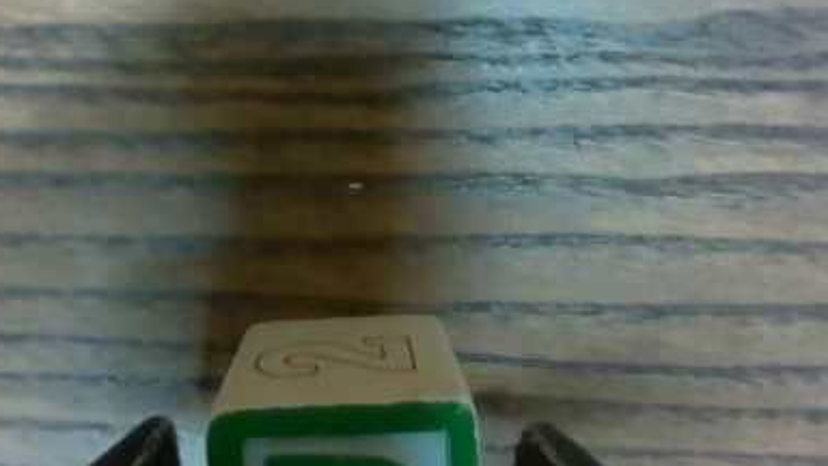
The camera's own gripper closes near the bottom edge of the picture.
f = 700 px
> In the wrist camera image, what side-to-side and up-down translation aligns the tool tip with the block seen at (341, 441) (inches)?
Right by 0.0 inches / up by 0.7 inches.
